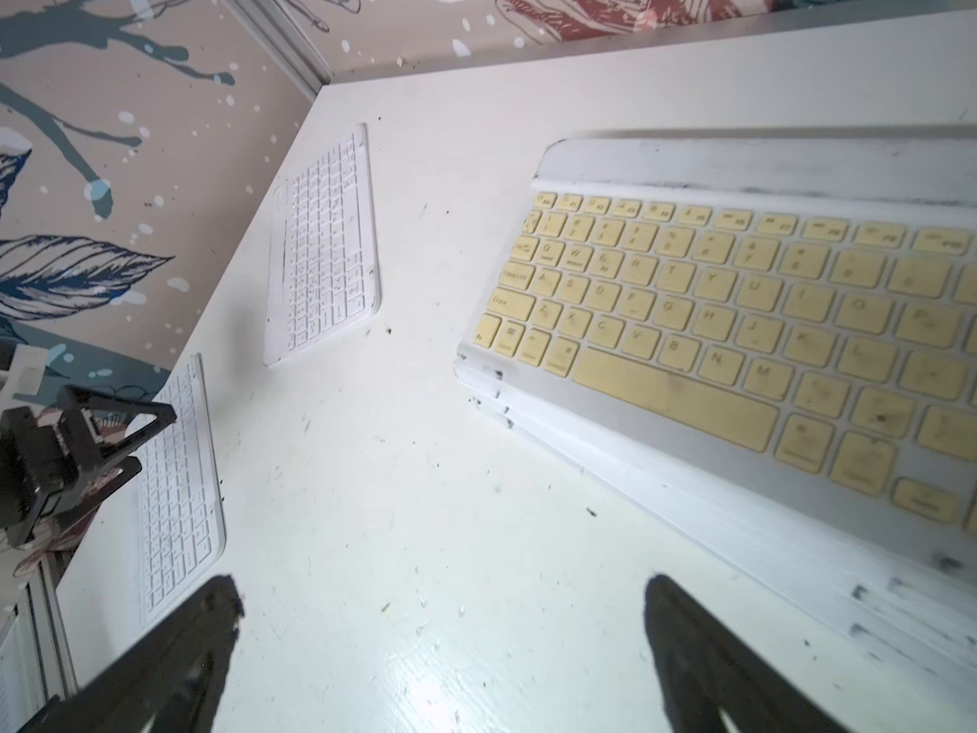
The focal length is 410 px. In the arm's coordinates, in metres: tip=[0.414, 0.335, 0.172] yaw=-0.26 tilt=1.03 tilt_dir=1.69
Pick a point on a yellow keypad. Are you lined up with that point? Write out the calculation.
Yellow keypad: pixel (805, 438)
Going straight down, the gripper lands at: (598, 590)
Error right in the picture ≈ 0.094 m
Error up in the picture ≈ 0.050 m
Picture right, in the arm's axes = (cos(yaw), sin(yaw)) = (cos(-0.26), sin(-0.26)) = (0.966, -0.257)
Picture up, in the arm's axes = (-sin(yaw), cos(yaw)) = (0.257, 0.966)
Move = error right × picture right + error up × picture up = 0.094 × (0.966, -0.257) + 0.050 × (0.257, 0.966) = (0.104, 0.024) m
Goal = tip + move = (0.414, 0.335) + (0.104, 0.024) = (0.518, 0.359) m
Length of the move = √(0.104² + 0.024²) = 0.107 m
Lined up (within 0.02 m)? 0.107 ≥ 0.02, so no
